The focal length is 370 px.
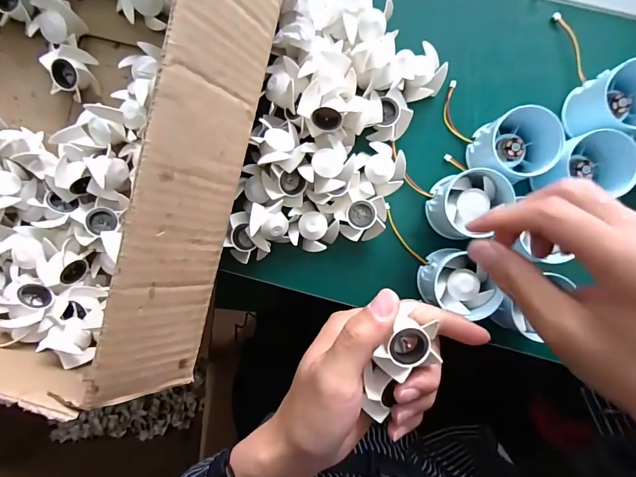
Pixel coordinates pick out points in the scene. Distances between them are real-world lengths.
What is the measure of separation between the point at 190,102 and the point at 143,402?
108.4 cm

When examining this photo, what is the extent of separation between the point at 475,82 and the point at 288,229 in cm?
20.5

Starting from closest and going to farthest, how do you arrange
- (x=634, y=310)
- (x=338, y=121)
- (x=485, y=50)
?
(x=634, y=310) < (x=338, y=121) < (x=485, y=50)

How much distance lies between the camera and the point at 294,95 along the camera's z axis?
29.1 centimetres

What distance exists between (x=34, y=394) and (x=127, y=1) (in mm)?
297

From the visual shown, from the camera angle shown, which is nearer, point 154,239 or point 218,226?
point 154,239

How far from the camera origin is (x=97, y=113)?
0.993 feet

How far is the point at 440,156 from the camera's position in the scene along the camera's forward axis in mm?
331

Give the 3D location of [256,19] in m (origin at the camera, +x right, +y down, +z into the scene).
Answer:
(-0.042, -0.149, 0.256)

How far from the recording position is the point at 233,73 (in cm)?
25.0

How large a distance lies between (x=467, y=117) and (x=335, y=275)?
0.18 meters

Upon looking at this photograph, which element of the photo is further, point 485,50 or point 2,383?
point 485,50

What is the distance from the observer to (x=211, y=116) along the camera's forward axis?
0.24 metres

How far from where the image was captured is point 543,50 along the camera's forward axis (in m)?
0.32

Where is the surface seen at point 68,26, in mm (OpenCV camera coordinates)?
(-211, -180, 316)

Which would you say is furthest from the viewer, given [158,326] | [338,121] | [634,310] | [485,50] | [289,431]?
[485,50]

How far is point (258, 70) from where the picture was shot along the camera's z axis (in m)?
0.27

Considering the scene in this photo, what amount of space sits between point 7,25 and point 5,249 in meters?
0.20

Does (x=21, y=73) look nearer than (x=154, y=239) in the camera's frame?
No

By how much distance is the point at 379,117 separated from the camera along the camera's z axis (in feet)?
1.01

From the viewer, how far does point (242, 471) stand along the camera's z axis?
9.45 inches

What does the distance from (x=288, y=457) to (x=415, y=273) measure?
179 mm

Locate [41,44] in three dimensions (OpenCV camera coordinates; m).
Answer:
(-0.243, -0.171, 0.327)
